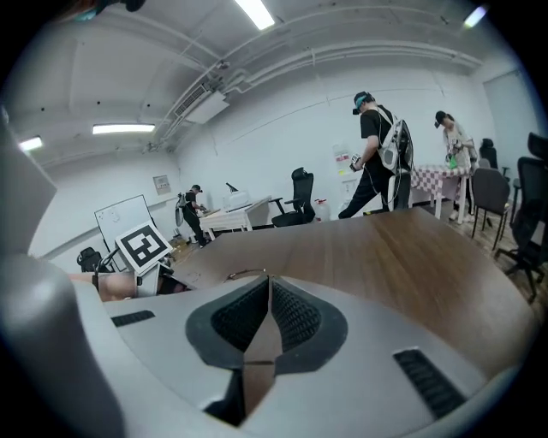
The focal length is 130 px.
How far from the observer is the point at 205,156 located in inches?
116.60

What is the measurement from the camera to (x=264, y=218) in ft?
9.222

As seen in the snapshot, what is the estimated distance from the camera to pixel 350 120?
161.6 cm

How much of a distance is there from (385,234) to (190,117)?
10.993 feet

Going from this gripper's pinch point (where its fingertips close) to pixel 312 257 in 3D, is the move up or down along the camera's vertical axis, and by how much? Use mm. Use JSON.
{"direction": "down", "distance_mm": 87}

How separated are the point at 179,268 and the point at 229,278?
0.384m

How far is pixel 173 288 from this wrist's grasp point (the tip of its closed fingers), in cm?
15.9

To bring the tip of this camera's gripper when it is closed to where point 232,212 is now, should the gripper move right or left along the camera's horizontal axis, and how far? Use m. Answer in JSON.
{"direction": "left", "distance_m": 0.555}

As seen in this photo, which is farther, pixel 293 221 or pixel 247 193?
pixel 247 193

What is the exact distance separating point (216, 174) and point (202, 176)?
0.528m

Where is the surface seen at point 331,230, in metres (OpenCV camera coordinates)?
(0.259, 0.069, 0.514)

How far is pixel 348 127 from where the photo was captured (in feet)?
5.474

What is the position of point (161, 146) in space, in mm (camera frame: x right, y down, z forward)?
(-3176, -1973, 2845)

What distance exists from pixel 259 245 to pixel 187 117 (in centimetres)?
301.7

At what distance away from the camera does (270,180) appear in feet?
8.185

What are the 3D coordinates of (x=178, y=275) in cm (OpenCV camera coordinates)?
(-43.8, 29.0, 50.8)

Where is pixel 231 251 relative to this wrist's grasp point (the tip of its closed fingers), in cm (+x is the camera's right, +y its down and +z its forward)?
(-18.7, 13.1, 51.1)

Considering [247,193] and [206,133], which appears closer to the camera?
[247,193]

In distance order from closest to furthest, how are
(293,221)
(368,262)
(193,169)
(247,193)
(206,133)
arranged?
(368,262), (293,221), (247,193), (206,133), (193,169)

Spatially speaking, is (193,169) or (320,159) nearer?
(320,159)

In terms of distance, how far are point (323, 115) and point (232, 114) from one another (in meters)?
1.879

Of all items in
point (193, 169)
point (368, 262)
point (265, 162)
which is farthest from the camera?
point (193, 169)

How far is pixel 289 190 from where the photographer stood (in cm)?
239.4

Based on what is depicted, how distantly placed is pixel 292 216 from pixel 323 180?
0.895 meters

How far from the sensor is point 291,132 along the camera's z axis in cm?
205.4

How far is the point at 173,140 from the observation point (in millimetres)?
2997

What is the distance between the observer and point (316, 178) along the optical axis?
6.999 feet
